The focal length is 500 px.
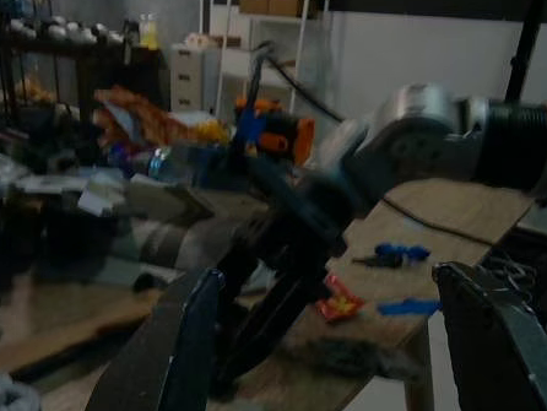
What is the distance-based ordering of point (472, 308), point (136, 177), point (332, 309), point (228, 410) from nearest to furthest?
point (472, 308) → point (228, 410) → point (332, 309) → point (136, 177)

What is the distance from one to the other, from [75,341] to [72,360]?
0.012 metres

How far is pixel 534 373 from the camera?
0.228 feet

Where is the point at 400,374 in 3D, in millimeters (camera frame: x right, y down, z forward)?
(85, 114, 328)

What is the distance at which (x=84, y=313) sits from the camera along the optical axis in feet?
1.241

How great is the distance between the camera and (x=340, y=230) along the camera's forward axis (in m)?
0.339

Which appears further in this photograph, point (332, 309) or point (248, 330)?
point (332, 309)

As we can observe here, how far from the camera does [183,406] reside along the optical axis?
77mm

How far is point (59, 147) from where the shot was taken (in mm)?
629

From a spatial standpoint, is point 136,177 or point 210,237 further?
point 136,177

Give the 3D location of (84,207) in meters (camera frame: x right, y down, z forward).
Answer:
(-0.154, 0.002, 0.407)

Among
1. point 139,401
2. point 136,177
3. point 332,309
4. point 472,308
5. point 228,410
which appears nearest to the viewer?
point 139,401

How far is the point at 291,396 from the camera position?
30.6 cm

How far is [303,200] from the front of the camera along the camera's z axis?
0.324m

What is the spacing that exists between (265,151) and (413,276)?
0.400m

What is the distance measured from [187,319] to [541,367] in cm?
5.7

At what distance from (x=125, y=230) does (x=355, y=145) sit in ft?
0.812

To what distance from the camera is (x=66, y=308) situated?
1.261ft

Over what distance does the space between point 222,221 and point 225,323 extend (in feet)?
0.420

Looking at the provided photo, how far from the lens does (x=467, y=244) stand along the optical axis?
1.793ft

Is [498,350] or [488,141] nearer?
[498,350]

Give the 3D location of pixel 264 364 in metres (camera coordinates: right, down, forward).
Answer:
(-0.006, 0.108, 0.334)

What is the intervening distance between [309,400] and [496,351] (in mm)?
246
